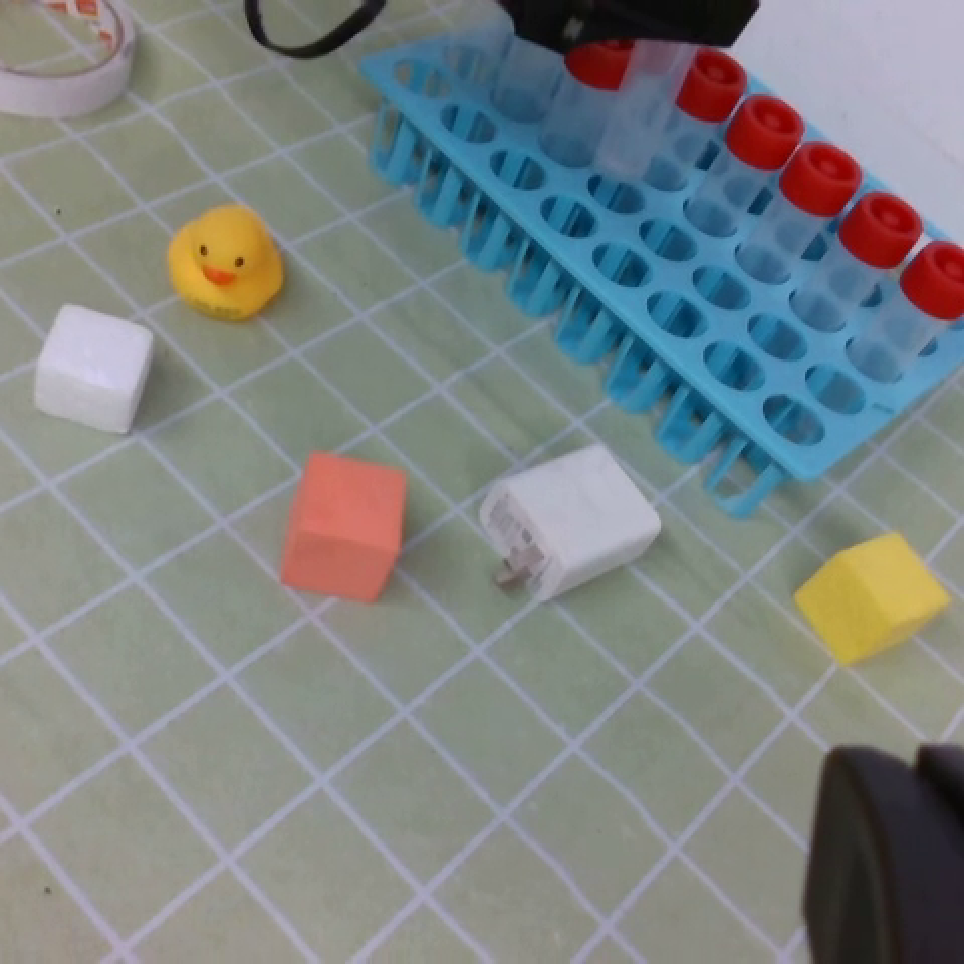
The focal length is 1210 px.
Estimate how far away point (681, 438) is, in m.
0.551
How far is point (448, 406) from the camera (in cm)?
53.2
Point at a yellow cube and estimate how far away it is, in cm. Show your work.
Pixel: (868, 595)
Edges: (820, 635), (920, 559)
Apparent size = √((920 - 820)² + (635 - 559)²) = 126 px
Real size ≈ 5.1 cm
Depth = focal length · real size / apparent size = 1210 · 5.1 / 126 = 49.0 cm
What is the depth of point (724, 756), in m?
0.468
